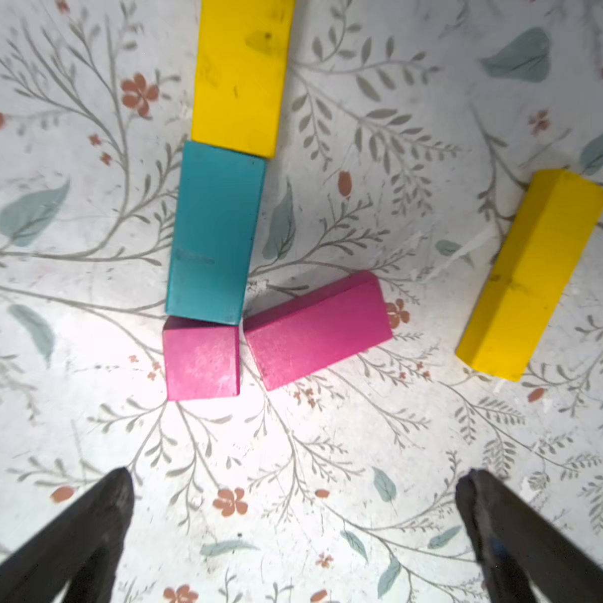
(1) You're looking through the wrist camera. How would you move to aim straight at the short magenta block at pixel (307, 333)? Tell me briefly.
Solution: The move is 0.0 cm to the left and 1.2 cm up.
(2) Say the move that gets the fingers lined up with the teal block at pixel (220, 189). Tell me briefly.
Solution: Go 3.1 cm to the left and 6.6 cm up.
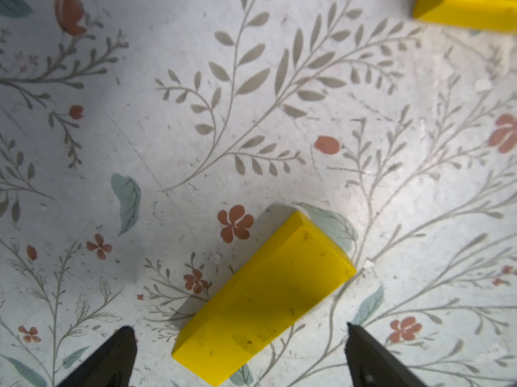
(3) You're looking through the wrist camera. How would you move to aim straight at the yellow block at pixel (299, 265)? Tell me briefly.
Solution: The move is 2.3 cm to the right and 2.9 cm up.
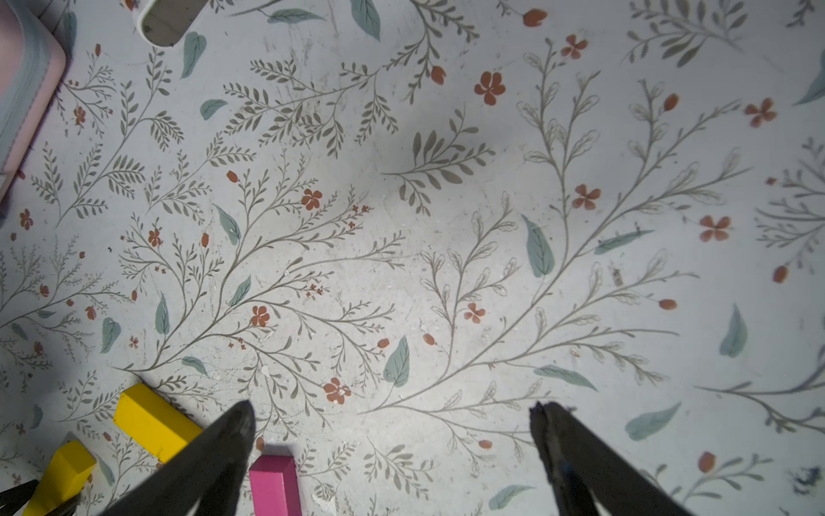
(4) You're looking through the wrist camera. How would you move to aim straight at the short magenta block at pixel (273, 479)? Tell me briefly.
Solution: The move is 9.1 cm to the left and 13.6 cm down.
